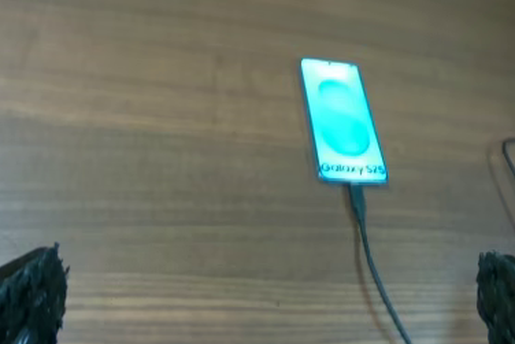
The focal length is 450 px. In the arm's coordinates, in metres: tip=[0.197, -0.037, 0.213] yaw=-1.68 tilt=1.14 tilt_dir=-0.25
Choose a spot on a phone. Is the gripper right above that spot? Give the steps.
Phone: pixel (351, 163)
Going straight down, the gripper lands: below the picture
Offset right in the picture ≈ 0.137 m
Offset up in the picture ≈ 0.186 m
Picture right, in the arm's axes = (cos(yaw), sin(yaw)) = (cos(-1.68), sin(-1.68)) = (-0.109, -0.994)
Picture up, in the arm's axes = (-sin(yaw), cos(yaw)) = (0.994, -0.109)
Move = offset right * picture right + offset up * picture up = 0.137 * (-0.109, -0.994) + 0.186 * (0.994, -0.109) = (0.170, -0.156) m
New position = tip + move = (0.197, -0.037) + (0.170, -0.156) = (0.367, -0.193) m
Distance to move = sqrt(0.170^2 + (-0.156)^2) = 0.231 m
Lined up (within 0.02 m)? 0.231 >= 0.02, so no
